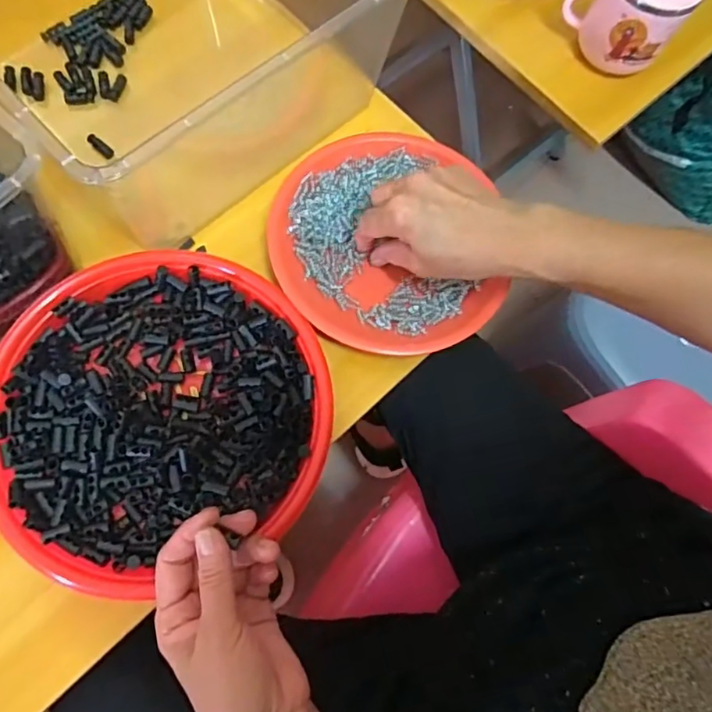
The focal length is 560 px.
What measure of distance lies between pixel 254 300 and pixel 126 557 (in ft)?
0.658

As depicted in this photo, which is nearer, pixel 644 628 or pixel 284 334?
pixel 644 628

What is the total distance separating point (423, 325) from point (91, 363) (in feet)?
0.835

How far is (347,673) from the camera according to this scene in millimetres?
455

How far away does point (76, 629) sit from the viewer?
1.230 feet

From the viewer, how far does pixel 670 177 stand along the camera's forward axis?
1.076 m

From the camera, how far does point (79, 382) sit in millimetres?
393

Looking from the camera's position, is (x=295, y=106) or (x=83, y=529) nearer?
(x=83, y=529)

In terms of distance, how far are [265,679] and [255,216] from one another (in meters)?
0.335

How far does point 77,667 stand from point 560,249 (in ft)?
1.359

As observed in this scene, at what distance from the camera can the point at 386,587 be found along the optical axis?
585 mm

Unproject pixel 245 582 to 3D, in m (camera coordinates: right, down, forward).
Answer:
(-0.069, 0.141, 0.348)

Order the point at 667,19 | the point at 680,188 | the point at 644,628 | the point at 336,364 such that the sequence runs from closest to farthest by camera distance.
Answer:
the point at 644,628, the point at 336,364, the point at 667,19, the point at 680,188

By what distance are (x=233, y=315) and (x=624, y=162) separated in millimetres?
973

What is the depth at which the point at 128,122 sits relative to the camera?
483mm

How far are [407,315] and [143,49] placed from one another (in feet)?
1.169

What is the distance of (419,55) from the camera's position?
853 mm

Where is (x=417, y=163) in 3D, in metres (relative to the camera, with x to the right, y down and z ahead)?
(0.052, -0.163, 0.470)

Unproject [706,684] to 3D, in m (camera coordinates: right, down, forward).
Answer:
(0.160, 0.150, 0.265)

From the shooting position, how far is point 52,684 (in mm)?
365

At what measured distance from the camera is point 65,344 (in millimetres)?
403

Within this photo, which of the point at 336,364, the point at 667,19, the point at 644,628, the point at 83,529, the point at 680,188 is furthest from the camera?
the point at 680,188

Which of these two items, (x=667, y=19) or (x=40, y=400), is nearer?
(x=40, y=400)
